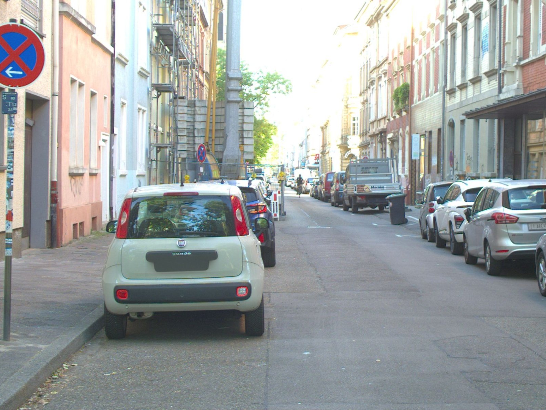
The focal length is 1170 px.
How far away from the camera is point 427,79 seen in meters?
61.4

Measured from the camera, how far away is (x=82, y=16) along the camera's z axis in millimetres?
24255

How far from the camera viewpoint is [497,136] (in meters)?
41.0

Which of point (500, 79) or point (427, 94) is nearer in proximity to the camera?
point (500, 79)

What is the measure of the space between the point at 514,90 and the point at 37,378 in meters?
30.4

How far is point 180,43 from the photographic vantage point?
44.9m

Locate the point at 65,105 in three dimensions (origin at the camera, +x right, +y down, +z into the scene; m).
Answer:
(-4.15, -1.97, 23.34)

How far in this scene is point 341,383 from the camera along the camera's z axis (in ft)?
30.1

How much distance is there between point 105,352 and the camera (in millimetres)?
11085

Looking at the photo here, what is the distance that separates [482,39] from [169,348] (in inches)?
1391

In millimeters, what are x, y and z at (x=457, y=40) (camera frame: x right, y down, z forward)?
(7942, -6993, 50324)

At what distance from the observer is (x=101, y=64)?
2806 cm

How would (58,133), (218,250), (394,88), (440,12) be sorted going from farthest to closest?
(394,88)
(440,12)
(58,133)
(218,250)

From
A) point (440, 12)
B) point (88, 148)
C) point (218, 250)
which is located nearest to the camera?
point (218, 250)

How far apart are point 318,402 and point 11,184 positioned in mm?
11667

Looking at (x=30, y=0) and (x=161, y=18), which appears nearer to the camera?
(x=30, y=0)

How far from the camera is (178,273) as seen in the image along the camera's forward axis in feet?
37.1

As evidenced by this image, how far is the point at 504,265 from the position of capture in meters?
19.7

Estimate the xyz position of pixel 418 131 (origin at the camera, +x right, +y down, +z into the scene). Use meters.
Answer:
(8.04, -4.01, 64.59)

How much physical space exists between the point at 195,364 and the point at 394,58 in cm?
6719

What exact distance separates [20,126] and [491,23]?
2600cm

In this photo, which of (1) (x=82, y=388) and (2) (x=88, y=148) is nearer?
(1) (x=82, y=388)

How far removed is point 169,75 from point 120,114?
14.1 m
